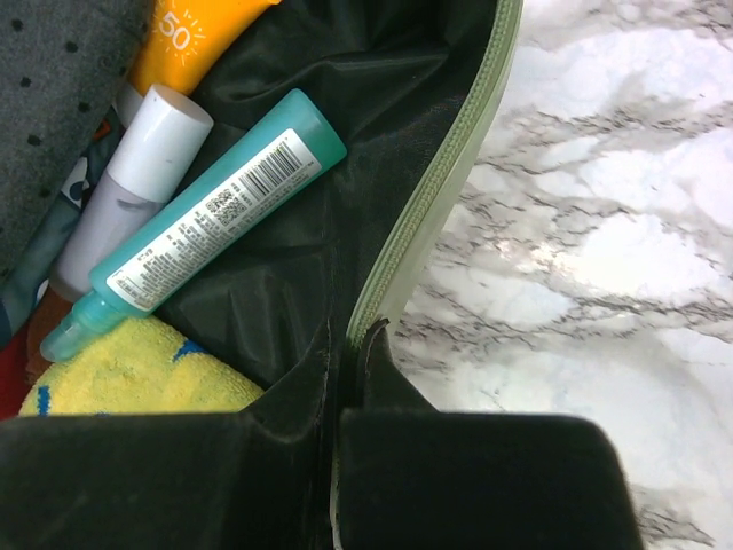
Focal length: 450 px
**Could you estimate how far the point at (x=359, y=219) is from the camera? I need it in mm. Roughly is fine.**
225

**Seen from the camera, which is farther off, the point at (x=196, y=205) or the point at (x=498, y=279)?**
point at (x=498, y=279)

**quick q: the point at (x=460, y=41) under 330 mm from the cam?**
Yes.

**What's the camera's distance to the point at (x=143, y=73)? I need it in mm. Roughly is fine.**
215

**Where along the depth axis is the point at (x=22, y=253), counting from the camera? I need it in mm. Roughly is fine.**
212

**What's the distance to the point at (x=459, y=60) from the camera position? I need it in mm. Roughly is fine.**
212

**Measure the straight-line distance from the point at (x=359, y=219) to the point at (x=459, y=60). I need it in mm. Roughly is fine.**
89

